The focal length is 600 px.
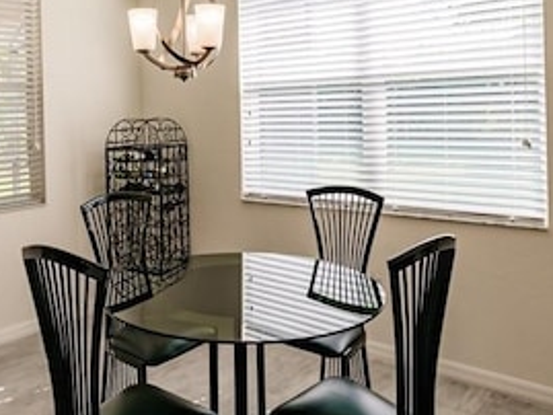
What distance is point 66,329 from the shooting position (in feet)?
5.57

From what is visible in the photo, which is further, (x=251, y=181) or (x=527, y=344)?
(x=251, y=181)

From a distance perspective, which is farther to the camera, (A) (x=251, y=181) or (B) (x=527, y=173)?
(A) (x=251, y=181)

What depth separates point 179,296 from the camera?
7.87ft

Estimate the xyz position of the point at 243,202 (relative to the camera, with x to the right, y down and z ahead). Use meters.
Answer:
(-0.24, -0.05, 4.17)

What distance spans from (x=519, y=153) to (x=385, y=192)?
755mm

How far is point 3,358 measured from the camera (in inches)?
144

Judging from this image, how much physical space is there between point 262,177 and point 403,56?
1.27m

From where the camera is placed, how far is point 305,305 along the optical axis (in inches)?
90.9

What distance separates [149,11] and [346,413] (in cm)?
160

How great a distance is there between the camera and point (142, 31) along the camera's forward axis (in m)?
2.25

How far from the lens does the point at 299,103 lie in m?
3.86

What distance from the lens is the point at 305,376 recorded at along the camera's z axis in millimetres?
3415

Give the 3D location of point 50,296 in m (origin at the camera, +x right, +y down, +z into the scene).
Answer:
(-0.62, 0.24, 1.66)

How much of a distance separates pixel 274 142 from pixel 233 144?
324 mm

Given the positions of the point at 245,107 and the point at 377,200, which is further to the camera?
the point at 245,107

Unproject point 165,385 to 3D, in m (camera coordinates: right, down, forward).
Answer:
(-0.60, 0.91, 3.30)

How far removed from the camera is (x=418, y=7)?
328cm

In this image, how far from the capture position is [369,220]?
3.25 metres

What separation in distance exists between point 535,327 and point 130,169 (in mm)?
2656

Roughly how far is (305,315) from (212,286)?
0.49 metres
